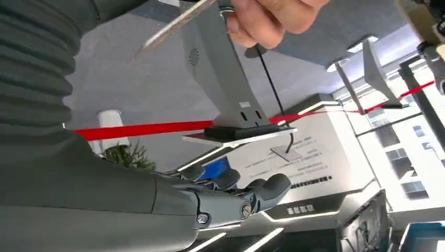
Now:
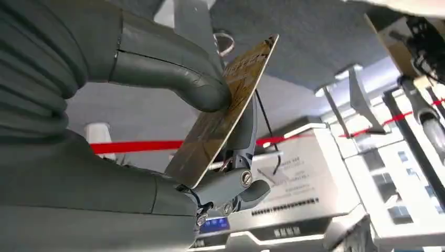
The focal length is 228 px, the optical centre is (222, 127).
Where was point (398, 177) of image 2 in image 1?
[413, 152]
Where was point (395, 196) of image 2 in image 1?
[411, 172]
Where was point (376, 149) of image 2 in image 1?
[390, 125]
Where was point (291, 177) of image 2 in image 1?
[304, 155]
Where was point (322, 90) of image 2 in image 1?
[334, 65]
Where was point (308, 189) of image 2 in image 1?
[321, 168]
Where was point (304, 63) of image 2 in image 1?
[315, 37]
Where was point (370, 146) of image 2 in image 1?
[384, 122]
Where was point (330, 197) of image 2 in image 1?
[343, 174]
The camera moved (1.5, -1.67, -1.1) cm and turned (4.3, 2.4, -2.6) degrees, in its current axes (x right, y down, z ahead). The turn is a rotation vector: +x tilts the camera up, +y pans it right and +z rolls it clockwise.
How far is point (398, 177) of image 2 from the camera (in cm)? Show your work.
Same point in image 1: (413, 152)
Lens distortion: small
Without the rotation = (413, 152) rotated by (-4.3, -2.4, 2.6) degrees = (398, 177)
Disparity in x = 398 - 398 = 0 px, too small to triangulate
Depth by eye ≈ 448.5 cm
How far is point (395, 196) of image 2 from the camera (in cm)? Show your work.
Same point in image 1: (411, 172)
Lens distortion: small
Without the rotation = (411, 172) rotated by (-4.3, -2.4, 2.6) degrees = (396, 197)
Disparity in x = 396 - 395 = 1 px, too small to triangulate
Depth by eye ≈ 445.3 cm
